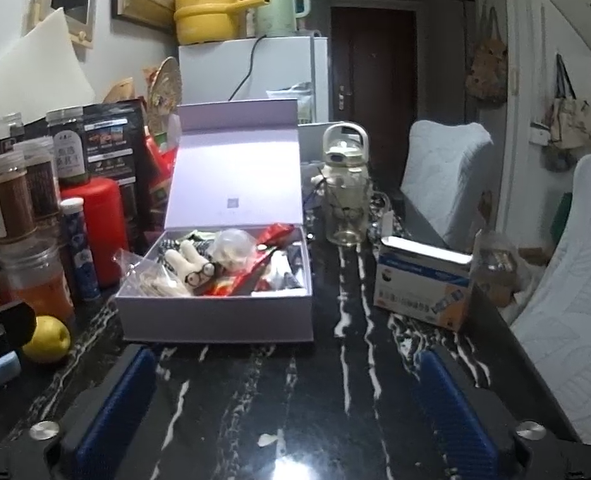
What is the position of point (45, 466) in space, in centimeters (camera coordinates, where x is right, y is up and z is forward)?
(-5.3, -4.8, 6.0)

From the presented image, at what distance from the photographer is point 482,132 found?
80.6 cm

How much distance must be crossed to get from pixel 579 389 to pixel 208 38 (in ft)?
4.441

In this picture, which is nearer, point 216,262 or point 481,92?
point 216,262

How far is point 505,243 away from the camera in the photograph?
6.586 ft

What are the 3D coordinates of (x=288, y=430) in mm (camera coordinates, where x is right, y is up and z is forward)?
(-5, -160, 301)

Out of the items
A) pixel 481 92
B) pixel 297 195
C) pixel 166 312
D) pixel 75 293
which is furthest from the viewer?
pixel 481 92

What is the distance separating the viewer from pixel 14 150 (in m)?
0.390

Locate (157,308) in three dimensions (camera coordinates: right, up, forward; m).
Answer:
(-0.151, -0.075, 0.403)

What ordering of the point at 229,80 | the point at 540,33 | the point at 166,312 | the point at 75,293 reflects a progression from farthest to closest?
the point at 540,33 → the point at 229,80 → the point at 75,293 → the point at 166,312

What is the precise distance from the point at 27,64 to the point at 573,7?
258.3cm

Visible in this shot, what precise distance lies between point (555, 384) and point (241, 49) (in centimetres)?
125.3

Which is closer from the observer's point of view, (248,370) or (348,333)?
(248,370)

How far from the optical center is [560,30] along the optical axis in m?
1.609

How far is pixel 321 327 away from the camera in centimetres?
44.8

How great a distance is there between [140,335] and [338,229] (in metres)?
0.384

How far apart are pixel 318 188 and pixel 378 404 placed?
1.548 feet

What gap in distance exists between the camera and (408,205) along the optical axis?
91.9 centimetres

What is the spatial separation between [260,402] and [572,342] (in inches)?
20.32

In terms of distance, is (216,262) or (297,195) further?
(297,195)

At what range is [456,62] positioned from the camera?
3013mm

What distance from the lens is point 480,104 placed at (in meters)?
2.396

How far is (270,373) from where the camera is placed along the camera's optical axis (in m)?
0.372
